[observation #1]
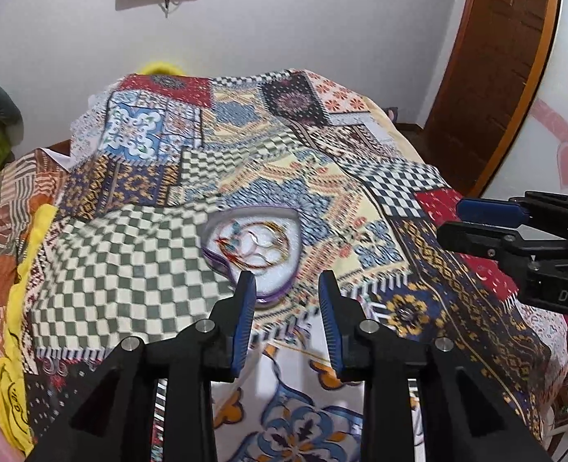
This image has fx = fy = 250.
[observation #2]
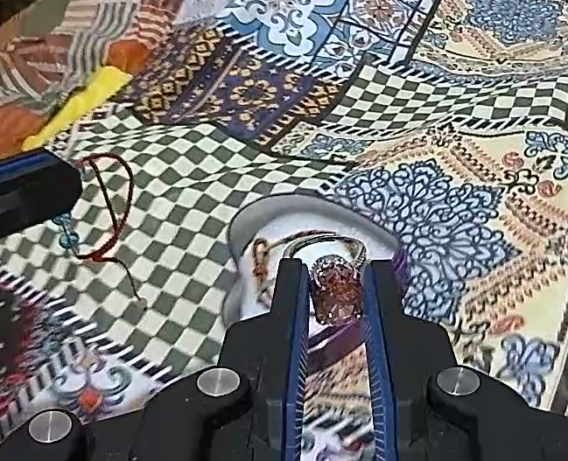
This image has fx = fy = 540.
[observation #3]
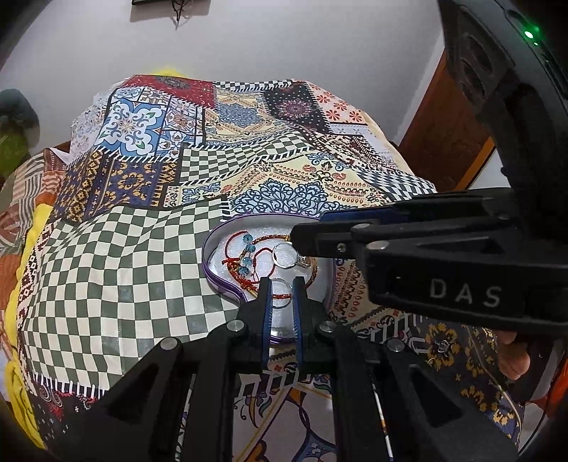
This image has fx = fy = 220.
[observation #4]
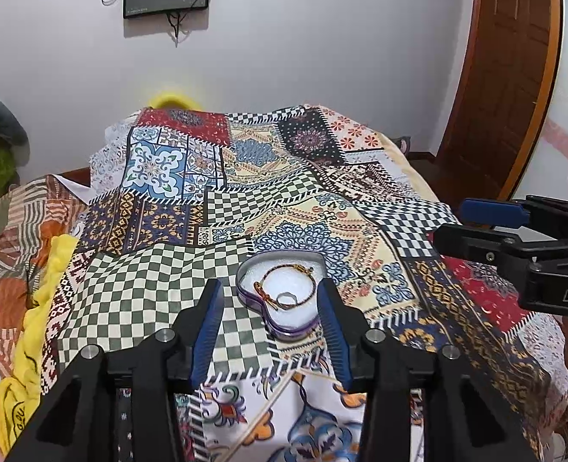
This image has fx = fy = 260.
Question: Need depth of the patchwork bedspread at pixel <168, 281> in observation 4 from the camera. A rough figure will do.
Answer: 11in

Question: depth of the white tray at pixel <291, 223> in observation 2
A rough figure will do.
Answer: 12in

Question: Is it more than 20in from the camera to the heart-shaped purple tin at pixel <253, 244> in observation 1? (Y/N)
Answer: N

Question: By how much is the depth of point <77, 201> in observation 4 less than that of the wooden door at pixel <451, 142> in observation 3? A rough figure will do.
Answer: 26in

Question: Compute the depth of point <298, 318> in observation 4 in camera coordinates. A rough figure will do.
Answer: 10in

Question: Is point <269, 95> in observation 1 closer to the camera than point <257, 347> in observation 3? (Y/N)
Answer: N

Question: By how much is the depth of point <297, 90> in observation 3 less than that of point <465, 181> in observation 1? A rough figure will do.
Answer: 38in

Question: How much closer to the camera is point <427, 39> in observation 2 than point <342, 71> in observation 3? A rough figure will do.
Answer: 26in

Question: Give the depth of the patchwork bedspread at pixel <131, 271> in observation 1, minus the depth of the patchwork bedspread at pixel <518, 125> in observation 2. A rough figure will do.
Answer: -5in

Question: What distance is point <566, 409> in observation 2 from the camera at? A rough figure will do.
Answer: 8in

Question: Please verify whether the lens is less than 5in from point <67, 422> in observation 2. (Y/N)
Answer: Y

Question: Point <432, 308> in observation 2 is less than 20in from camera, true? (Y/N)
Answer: Y

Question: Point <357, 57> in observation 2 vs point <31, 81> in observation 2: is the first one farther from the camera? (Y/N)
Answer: N

